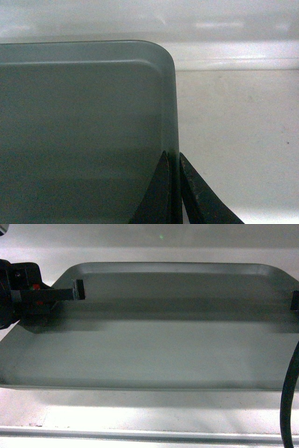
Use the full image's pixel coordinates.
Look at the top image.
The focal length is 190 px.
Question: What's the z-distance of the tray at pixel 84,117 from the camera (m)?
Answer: 0.129 meters from the camera.

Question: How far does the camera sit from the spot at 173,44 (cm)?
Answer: Looks like 28.0 centimeters.

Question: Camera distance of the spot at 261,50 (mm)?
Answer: The spot at 261,50 sits about 279 millimeters away.

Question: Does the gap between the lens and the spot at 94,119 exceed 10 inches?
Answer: no

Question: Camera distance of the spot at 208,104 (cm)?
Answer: Depth: 26.0 centimeters.

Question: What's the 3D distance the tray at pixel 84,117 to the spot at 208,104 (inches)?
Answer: Straight line: 7.1 inches.

